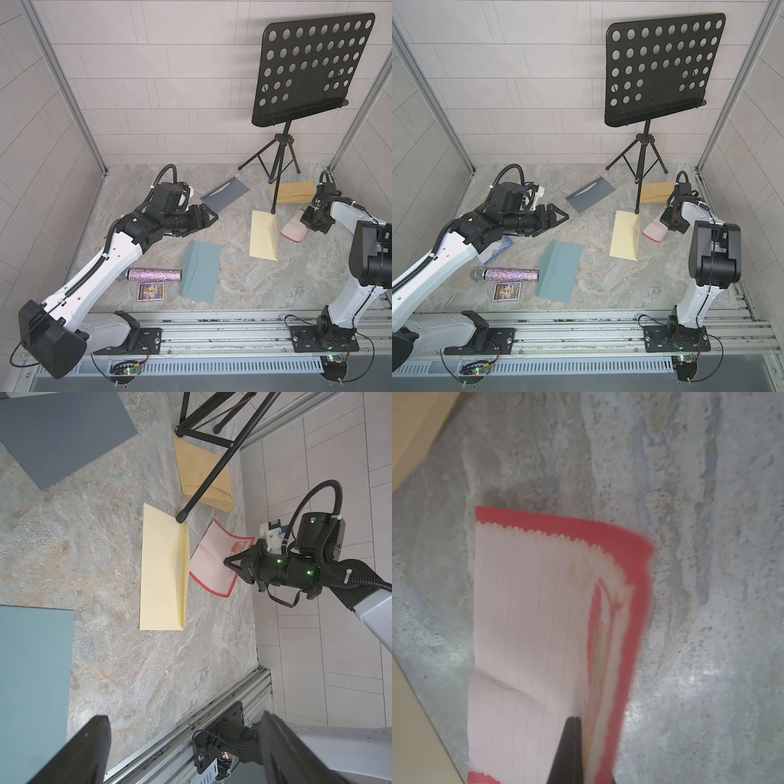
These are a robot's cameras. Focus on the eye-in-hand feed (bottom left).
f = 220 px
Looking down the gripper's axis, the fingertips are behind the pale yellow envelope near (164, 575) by 0.338 meters.
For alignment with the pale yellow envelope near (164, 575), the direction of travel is left.
